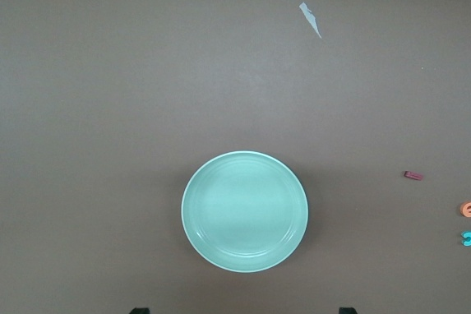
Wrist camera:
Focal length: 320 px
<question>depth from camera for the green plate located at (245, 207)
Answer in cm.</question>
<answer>It's 51.2 centimetres away.</answer>
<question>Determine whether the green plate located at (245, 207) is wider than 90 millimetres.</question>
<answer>Yes</answer>
